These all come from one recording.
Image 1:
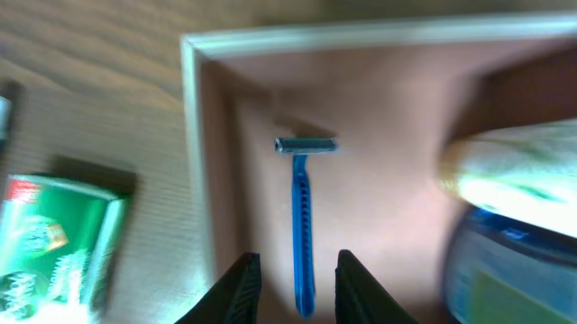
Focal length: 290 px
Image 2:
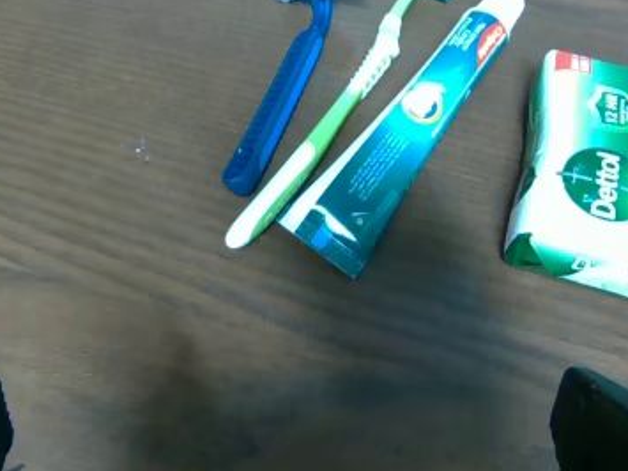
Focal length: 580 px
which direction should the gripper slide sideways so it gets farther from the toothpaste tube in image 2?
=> left
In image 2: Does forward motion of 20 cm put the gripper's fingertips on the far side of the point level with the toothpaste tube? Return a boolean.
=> true
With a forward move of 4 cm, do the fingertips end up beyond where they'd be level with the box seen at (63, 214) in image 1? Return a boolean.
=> false
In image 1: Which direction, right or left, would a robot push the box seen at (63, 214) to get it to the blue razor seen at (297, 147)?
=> right
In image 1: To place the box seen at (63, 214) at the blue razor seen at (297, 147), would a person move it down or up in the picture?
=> up
